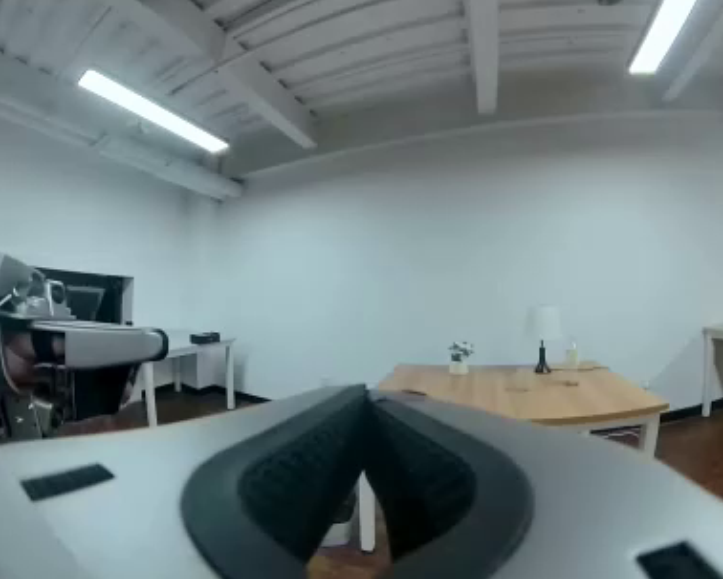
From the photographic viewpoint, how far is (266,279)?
235.3 cm

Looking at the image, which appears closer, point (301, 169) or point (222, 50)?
point (222, 50)

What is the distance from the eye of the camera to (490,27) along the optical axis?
35.61 inches

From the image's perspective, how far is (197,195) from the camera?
8.252ft

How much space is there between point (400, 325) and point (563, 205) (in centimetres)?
127.5

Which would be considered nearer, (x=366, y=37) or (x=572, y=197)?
(x=366, y=37)

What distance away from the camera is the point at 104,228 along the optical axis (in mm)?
1870

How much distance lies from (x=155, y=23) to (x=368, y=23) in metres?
1.053

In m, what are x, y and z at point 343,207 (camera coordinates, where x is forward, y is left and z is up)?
(2.082, 0.136, 0.606)

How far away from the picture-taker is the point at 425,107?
5.692 feet

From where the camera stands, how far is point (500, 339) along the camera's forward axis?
168.1 cm

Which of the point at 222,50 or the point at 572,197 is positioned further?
the point at 572,197

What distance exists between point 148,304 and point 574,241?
10.801 ft

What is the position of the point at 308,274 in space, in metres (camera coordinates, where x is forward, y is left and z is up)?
(2.199, 0.402, 0.113)

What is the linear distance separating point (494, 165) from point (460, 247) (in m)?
0.578

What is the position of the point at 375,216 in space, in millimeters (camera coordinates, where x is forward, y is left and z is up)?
(1986, -101, 508)

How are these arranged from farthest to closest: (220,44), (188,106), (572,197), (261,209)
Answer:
(261,209)
(188,106)
(572,197)
(220,44)

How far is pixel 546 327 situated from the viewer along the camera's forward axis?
1034 mm

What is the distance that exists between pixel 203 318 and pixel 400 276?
6.139 ft

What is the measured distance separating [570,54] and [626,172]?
2.688 feet

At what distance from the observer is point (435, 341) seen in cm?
184.0

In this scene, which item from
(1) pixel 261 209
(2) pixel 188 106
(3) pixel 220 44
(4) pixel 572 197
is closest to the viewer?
(3) pixel 220 44

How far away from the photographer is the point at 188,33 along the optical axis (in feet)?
3.010
